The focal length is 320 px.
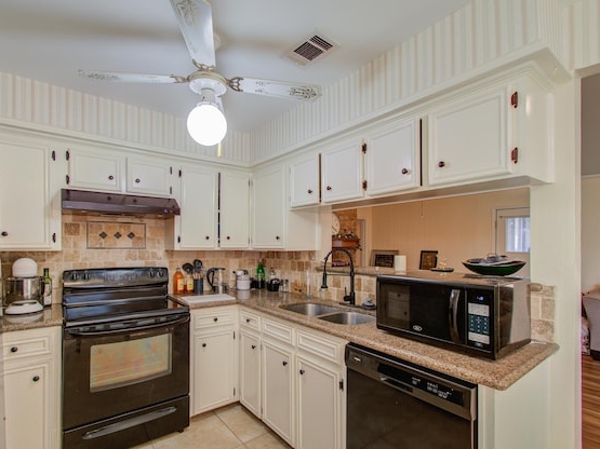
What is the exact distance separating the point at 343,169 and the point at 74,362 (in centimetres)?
220

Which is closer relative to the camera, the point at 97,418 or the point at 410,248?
the point at 97,418

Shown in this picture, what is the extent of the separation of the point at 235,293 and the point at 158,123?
1.75 meters

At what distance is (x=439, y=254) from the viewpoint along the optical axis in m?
4.55

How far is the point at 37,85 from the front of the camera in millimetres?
2319

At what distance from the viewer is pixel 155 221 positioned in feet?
10.1

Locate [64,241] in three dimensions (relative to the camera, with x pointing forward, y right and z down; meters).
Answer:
(2.61, -1.96, 0.14)

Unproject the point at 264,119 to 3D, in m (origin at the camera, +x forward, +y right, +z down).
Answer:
(3.09, -0.35, -1.01)

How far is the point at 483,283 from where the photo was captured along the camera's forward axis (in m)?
1.43

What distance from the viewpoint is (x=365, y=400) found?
1.66 meters

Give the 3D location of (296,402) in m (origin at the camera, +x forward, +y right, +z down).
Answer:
(2.14, -0.02, 1.18)

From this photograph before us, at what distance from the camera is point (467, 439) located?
1.26 m

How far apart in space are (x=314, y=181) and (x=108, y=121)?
1.79 metres

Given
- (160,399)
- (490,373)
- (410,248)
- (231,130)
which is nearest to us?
(490,373)

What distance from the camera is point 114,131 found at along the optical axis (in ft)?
8.75

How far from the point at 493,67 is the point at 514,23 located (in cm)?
19

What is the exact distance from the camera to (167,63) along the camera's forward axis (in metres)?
2.10

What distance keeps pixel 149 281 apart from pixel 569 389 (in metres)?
3.00

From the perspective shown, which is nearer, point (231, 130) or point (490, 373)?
point (490, 373)

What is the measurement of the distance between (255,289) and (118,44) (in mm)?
2384

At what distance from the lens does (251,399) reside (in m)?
2.61

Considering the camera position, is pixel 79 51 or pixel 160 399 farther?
pixel 160 399

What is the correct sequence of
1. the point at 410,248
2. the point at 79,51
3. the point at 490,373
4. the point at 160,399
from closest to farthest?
1. the point at 490,373
2. the point at 79,51
3. the point at 160,399
4. the point at 410,248
